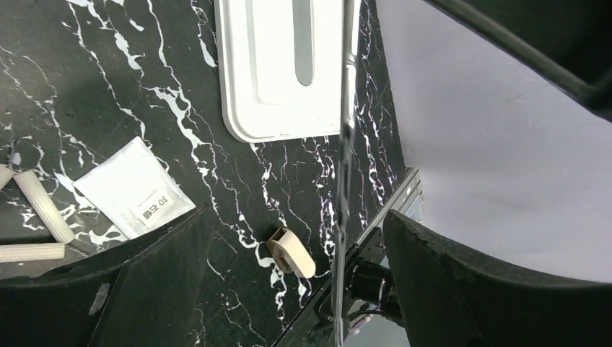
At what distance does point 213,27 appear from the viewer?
0.295 m

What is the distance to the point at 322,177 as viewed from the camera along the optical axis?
440mm

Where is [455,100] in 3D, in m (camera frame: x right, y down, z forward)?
(0.270, -0.131, 0.539)

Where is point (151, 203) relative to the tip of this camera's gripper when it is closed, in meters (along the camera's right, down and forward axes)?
(-0.123, 0.005, 0.111)

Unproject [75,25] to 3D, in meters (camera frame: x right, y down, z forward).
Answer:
(-0.158, -0.106, 0.216)

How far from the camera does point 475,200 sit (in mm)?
632

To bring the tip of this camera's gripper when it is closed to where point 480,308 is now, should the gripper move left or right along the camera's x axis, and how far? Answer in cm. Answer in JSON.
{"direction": "right", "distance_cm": 4.3}

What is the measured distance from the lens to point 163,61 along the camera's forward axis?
0.863ft

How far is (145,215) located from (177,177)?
1.68 inches

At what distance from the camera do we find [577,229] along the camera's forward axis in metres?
0.542

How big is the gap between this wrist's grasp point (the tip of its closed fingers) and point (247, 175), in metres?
0.200

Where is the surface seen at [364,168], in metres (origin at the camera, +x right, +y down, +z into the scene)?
(0.108, -0.014, 0.525)

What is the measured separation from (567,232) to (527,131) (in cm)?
21.4

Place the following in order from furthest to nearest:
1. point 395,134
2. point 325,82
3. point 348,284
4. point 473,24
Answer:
1. point 395,134
2. point 348,284
3. point 325,82
4. point 473,24

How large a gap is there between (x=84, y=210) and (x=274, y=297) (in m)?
0.239

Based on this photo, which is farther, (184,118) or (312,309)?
(312,309)

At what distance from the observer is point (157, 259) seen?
9.5 cm

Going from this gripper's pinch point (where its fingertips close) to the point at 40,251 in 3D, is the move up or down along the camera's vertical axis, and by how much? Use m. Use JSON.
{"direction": "down", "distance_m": 0.032}

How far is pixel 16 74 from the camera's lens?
0.196 m

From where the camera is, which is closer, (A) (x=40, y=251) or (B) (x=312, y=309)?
(A) (x=40, y=251)

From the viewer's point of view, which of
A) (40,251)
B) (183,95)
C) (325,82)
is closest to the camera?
(40,251)

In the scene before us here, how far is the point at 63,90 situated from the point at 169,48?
8.9 cm

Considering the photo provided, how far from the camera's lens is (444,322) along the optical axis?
87 mm

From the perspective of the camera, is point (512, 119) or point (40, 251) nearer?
point (40, 251)

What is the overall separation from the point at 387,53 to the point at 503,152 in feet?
0.882

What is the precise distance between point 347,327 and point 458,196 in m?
0.354

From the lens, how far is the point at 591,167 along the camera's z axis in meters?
0.477
